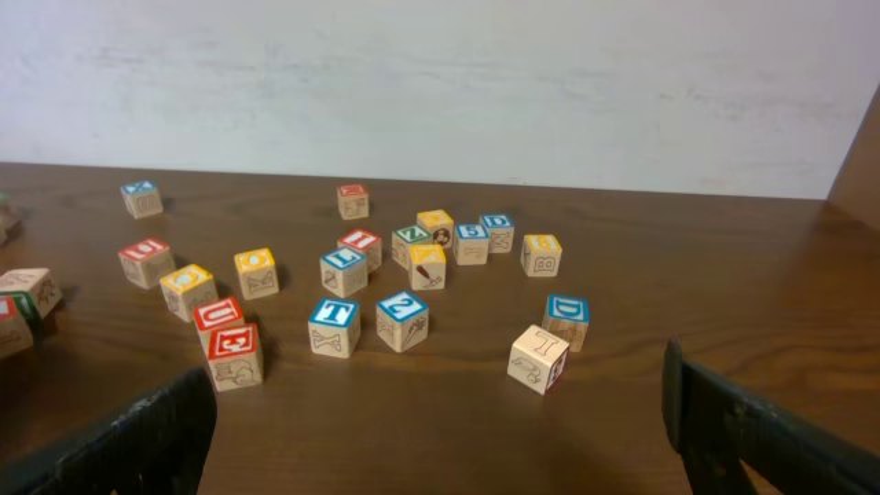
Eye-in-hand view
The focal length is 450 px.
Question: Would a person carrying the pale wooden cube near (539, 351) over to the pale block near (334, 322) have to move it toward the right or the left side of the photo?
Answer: left

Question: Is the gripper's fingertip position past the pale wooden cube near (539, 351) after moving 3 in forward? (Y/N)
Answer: N

